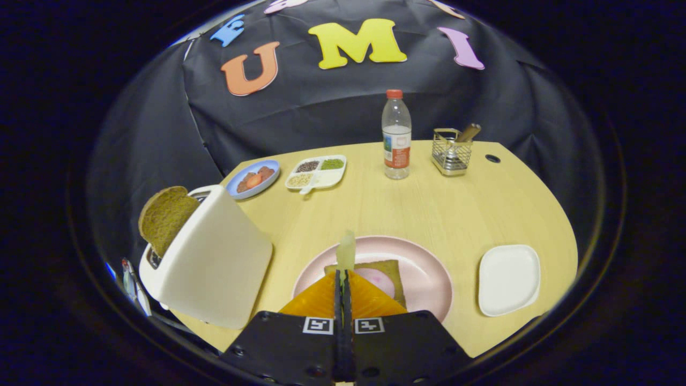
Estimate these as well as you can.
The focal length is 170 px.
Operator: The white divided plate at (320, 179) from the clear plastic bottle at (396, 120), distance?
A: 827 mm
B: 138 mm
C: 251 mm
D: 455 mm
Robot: C
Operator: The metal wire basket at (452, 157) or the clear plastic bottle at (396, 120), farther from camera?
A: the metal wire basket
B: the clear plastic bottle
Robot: A
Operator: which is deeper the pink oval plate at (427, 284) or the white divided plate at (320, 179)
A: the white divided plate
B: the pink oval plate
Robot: A
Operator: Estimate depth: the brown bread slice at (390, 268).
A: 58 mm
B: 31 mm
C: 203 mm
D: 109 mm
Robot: C
